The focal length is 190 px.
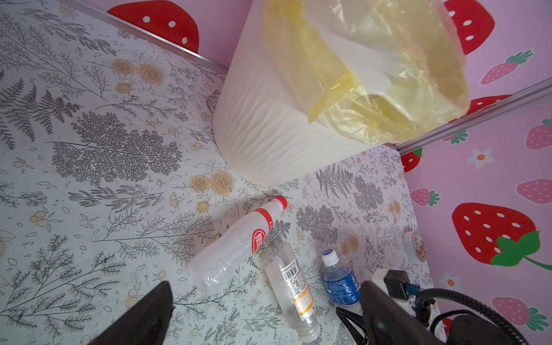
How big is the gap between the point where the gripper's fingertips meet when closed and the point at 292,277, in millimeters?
246

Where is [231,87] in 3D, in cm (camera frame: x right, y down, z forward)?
(-5.2, -12.6, 27.5)

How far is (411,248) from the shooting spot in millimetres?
594

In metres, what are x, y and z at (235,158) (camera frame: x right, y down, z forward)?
(-0.057, -0.038, 0.343)

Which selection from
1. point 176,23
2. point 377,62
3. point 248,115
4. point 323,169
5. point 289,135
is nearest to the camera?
point 377,62

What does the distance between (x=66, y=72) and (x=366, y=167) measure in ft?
2.355

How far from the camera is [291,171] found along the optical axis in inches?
12.33

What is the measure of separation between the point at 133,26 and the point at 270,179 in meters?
0.371

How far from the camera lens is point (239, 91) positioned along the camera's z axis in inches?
9.99

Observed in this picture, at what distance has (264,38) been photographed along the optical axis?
175 mm

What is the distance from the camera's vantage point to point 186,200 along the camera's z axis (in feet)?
1.046

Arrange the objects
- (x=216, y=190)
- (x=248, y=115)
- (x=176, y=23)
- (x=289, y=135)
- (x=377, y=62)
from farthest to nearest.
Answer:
(x=176, y=23)
(x=216, y=190)
(x=248, y=115)
(x=289, y=135)
(x=377, y=62)

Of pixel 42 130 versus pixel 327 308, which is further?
pixel 327 308

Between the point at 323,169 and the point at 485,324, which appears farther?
the point at 323,169

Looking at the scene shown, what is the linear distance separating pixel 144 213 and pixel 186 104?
0.198m

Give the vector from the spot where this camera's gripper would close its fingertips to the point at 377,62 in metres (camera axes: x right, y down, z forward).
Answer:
(0.078, -0.130, 0.043)

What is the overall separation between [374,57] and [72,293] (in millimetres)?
378

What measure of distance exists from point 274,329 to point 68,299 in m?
0.290

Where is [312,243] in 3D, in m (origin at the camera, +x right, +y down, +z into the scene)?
(0.099, 0.129, 0.430)

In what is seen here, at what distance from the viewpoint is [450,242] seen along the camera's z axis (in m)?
0.664

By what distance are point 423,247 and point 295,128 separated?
0.687 meters

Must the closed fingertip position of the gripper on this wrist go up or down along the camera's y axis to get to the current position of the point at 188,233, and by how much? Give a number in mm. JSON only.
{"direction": "down", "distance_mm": 25}

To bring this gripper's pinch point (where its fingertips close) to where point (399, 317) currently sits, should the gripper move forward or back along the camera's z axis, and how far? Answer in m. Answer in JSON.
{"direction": "back", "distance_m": 0.025}

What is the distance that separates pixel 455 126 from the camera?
68.3cm

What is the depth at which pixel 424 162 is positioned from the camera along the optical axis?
76.6cm

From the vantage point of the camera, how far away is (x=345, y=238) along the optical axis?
0.487 meters
